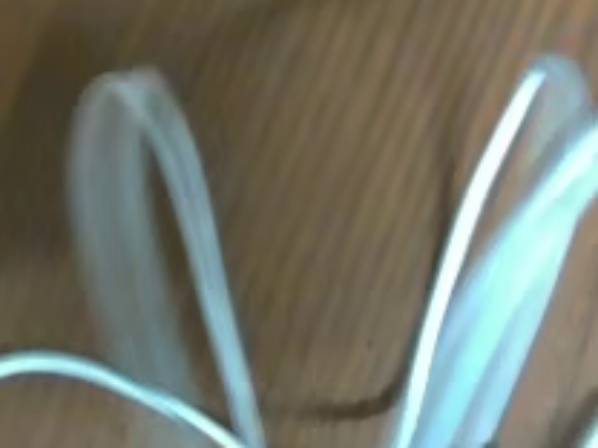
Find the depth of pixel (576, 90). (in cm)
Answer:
It's about 18.8cm away.
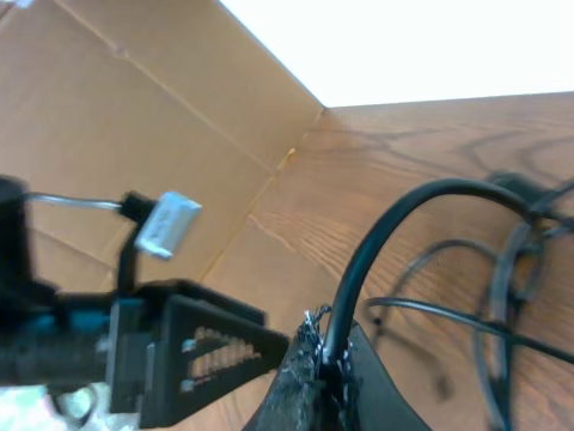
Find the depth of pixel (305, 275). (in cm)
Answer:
It's about 64.6cm away.
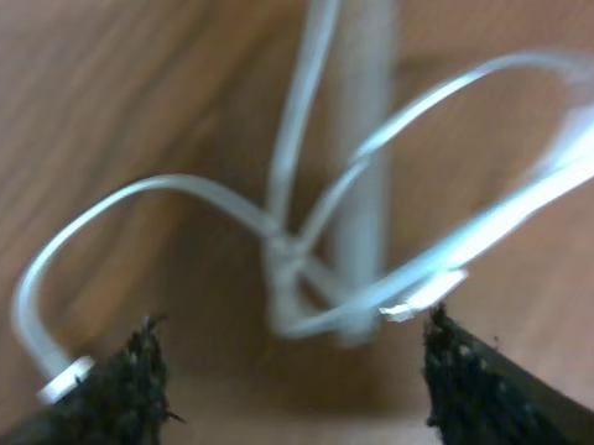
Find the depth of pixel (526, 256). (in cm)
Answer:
It's about 12.7cm away.
